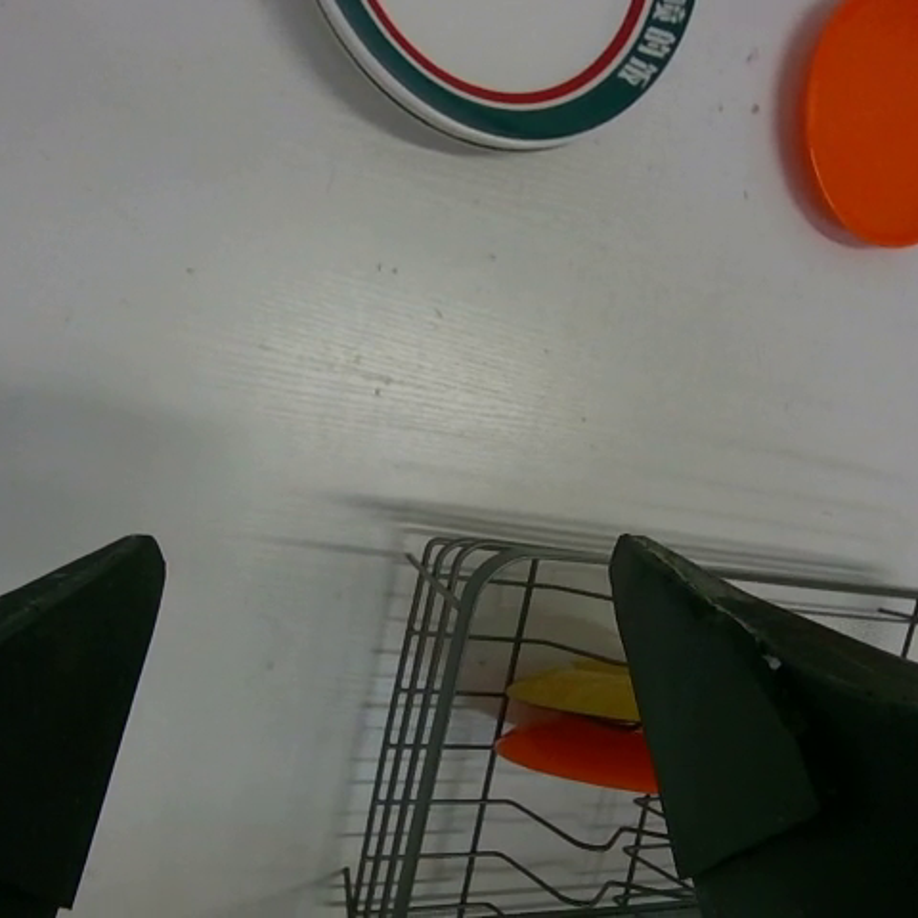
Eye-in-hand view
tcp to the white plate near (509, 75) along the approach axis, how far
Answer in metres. 0.278 m
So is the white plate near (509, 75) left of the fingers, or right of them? right
